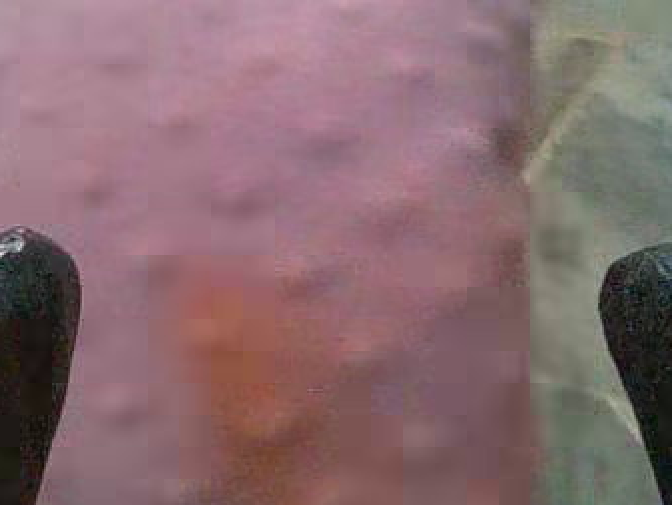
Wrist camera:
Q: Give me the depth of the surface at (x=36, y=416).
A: About 0.086 m.
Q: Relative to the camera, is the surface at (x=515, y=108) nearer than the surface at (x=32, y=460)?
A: No.
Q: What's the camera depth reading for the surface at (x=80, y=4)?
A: About 0.173 m.
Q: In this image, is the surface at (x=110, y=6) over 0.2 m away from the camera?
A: No.
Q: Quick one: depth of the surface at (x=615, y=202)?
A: About 0.622 m.
